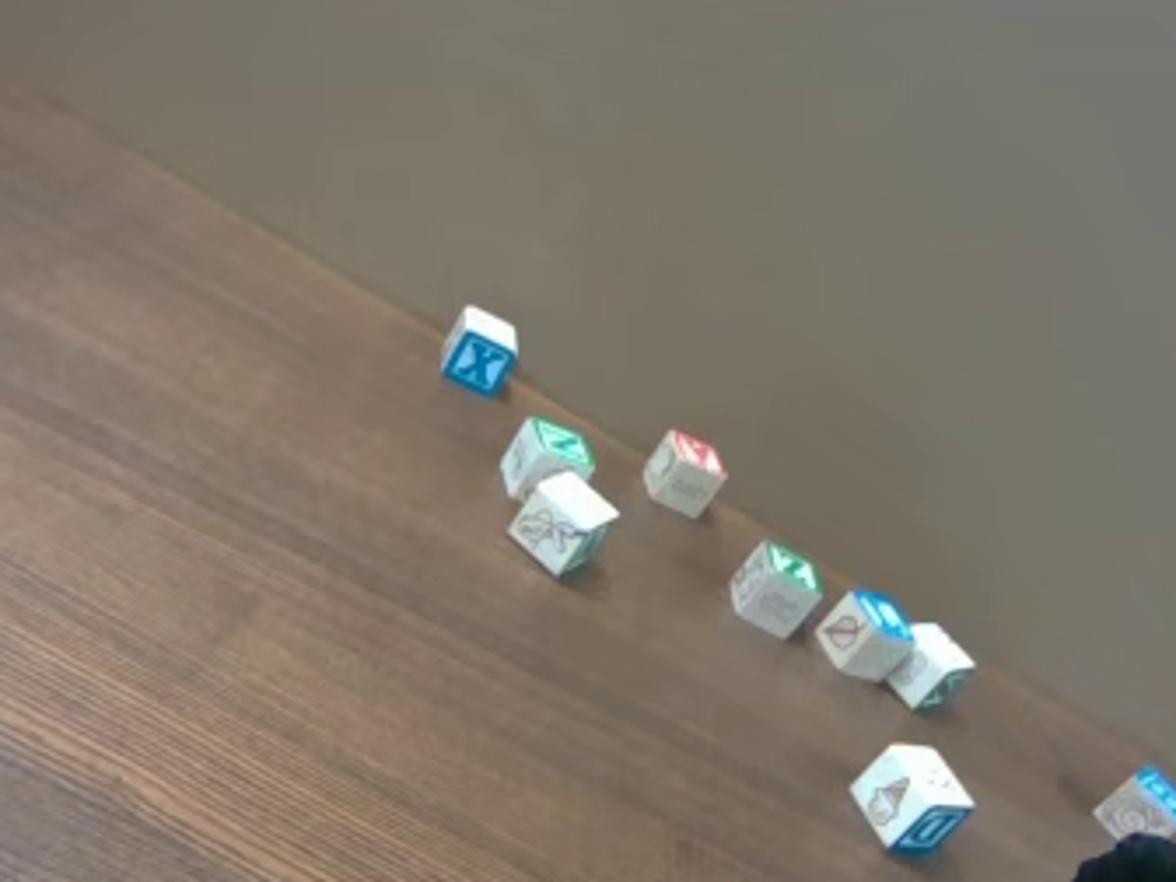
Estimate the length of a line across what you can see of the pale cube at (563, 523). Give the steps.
Real size ≈ 3.7 cm
Opposite edges: (529, 494), (595, 551)
Size in pixels = √((595 - 529)² + (551 - 494)²) = 87 px
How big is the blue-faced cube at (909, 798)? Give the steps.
Real size ≈ 4.2 cm
Opposite edges: (874, 763), (948, 838)
Size in pixels = √((948 - 874)² + (838 - 763)²) = 105 px
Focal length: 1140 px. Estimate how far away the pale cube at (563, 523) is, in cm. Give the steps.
Depth = focal length × real size / size in pixels = 1140 × 3.7 / 87 = 48.5 cm
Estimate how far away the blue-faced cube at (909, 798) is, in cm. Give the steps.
Depth = focal length × real size / size in pixels = 1140 × 4.2 / 105 = 45.6 cm
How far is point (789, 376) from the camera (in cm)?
61.3
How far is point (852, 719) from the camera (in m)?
0.520
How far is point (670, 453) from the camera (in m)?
0.592
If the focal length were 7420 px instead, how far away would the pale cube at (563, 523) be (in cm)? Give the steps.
Depth = focal length × real size / size in pixels = 7420 × 3.7 / 87 = 315.6 cm
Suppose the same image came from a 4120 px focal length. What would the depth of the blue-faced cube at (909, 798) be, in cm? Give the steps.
Depth = focal length × real size / size in pixels = 4120 × 4.2 / 105 = 164.8 cm
